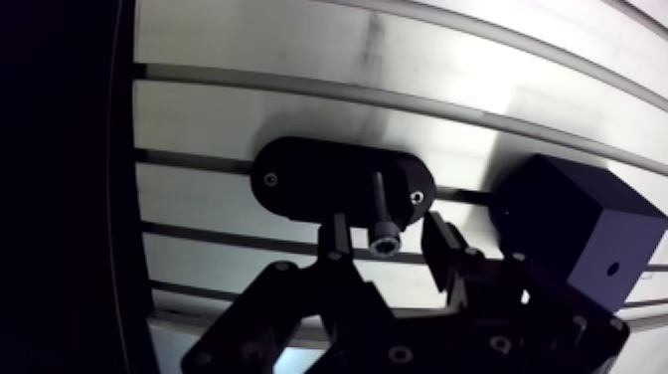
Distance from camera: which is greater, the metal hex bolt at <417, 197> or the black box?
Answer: metal hex bolt
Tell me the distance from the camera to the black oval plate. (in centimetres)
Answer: 20.4
